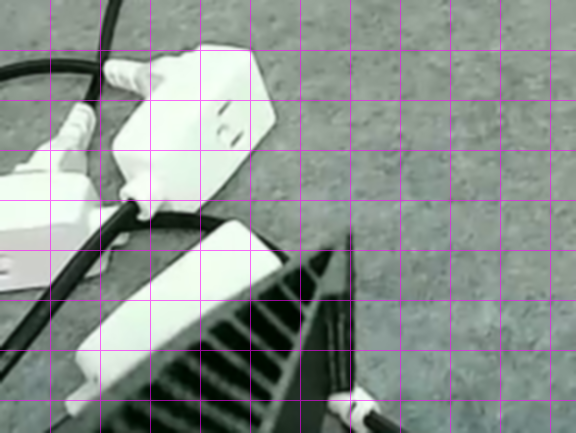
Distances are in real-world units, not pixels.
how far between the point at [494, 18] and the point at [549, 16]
1.8 cm
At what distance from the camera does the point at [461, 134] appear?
27.5 cm
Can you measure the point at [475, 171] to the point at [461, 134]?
1.5 cm
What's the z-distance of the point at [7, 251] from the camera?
27.4 cm
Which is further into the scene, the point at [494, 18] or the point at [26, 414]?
the point at [494, 18]
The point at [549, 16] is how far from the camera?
29.5 cm
